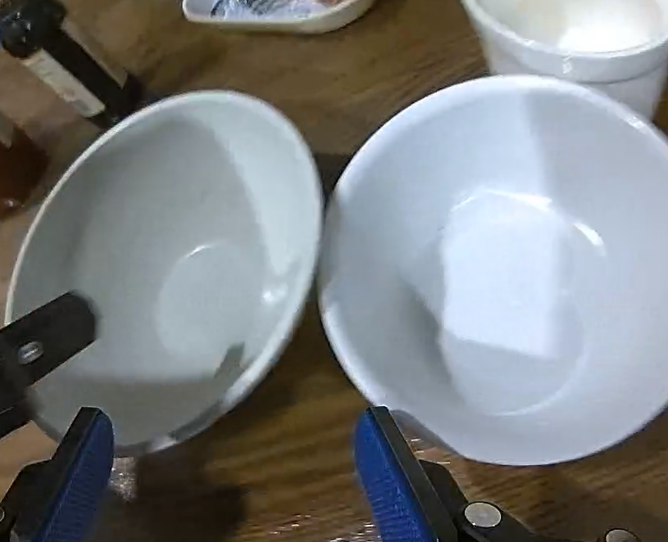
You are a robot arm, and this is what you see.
spatial distance the grey bowl @ 175,259 to the white bowl @ 520,267 ... 15 centimetres
the white bowl @ 520,267 depth estimate ... 17 centimetres
more distant of the smaller white ramekin @ 577,13 / the spot at pixel 156,2 ... The spot at pixel 156,2
less depth (the spot at pixel 49,248 vs the spot at pixel 470,110) ... The spot at pixel 470,110
